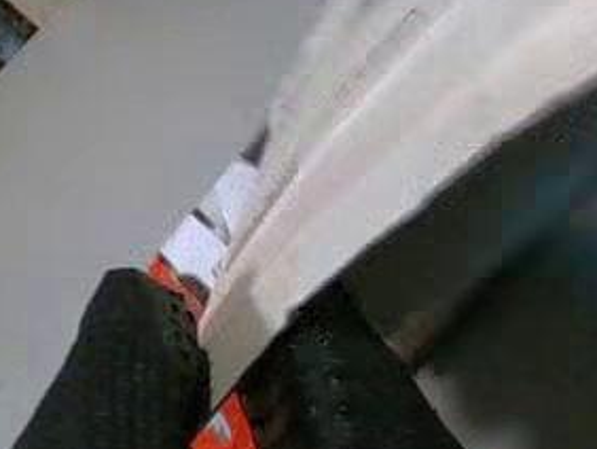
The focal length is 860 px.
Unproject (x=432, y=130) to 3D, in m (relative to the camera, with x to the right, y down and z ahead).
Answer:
(0.012, -0.008, 0.080)

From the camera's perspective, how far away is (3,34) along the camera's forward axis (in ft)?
3.703

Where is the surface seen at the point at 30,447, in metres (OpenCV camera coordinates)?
(-0.022, 0.018, 0.067)

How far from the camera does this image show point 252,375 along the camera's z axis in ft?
0.272

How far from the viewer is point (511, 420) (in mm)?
131

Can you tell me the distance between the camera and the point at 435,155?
0.252 feet

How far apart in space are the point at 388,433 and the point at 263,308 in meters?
0.020

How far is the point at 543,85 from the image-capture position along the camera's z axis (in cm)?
7.4

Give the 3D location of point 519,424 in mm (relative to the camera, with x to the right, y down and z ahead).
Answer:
(31, 29, 130)

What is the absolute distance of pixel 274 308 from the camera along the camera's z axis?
0.272 ft

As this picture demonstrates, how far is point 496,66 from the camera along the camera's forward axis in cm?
7.9

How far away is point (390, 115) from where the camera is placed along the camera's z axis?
8.7 centimetres

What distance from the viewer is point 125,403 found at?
0.069 meters
